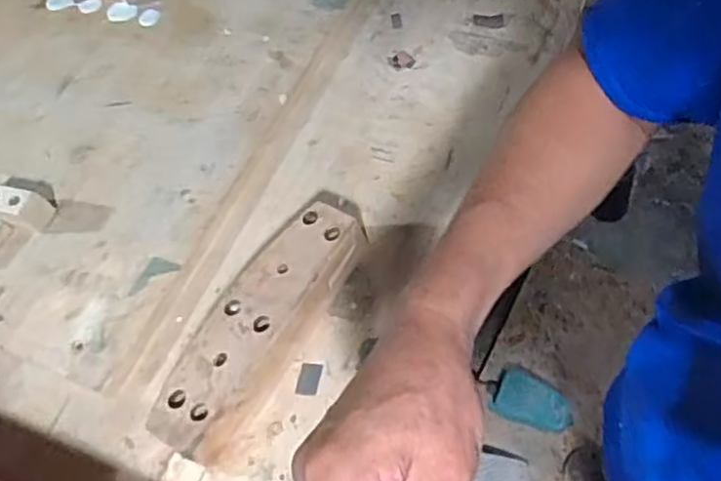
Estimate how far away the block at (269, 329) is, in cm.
63.9
